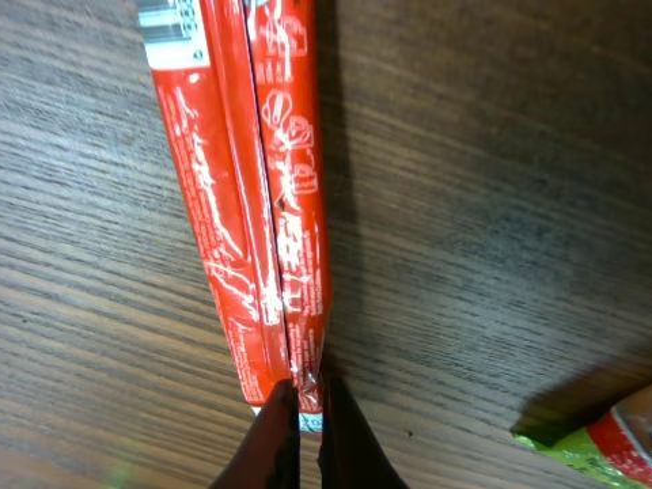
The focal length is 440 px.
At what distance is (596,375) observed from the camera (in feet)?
0.418

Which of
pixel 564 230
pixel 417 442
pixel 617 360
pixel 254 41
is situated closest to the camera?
pixel 254 41

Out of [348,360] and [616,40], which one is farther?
[348,360]

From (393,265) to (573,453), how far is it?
3.25 inches

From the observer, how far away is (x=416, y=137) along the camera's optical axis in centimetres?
8.9

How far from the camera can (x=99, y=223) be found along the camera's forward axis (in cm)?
10.7

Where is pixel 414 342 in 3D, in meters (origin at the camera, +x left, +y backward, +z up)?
(-0.025, -0.124, -0.028)

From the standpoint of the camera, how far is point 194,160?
0.081m

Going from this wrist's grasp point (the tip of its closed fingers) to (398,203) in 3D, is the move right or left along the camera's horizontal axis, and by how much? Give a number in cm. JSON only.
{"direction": "right", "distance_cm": 2.0}

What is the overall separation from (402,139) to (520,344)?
2.75 inches

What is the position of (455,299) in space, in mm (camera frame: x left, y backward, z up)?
(-33, -114, -14)

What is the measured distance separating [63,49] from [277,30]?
0.046 m

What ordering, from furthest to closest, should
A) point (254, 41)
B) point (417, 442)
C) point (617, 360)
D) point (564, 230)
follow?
point (417, 442) > point (617, 360) > point (564, 230) > point (254, 41)

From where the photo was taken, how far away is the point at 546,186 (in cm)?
9.4

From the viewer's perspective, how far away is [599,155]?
0.291ft

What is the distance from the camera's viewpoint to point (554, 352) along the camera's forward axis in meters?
0.123

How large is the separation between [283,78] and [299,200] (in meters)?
0.022

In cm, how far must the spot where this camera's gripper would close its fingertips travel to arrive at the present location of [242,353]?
2.2

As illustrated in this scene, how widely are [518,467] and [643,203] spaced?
111 mm

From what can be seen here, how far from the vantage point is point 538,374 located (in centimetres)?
12.9

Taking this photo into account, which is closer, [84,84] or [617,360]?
[84,84]

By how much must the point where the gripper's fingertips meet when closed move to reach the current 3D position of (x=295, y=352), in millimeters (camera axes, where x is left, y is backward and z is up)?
(4, -7, 9)

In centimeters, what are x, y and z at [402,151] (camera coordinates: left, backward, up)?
(-1.6, -9.1, 1.9)

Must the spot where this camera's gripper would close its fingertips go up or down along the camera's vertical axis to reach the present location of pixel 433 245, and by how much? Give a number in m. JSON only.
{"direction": "up", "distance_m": 0.034}

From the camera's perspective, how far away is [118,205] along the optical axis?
0.341 feet

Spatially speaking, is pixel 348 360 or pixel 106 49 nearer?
pixel 106 49

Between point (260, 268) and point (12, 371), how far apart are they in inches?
4.57
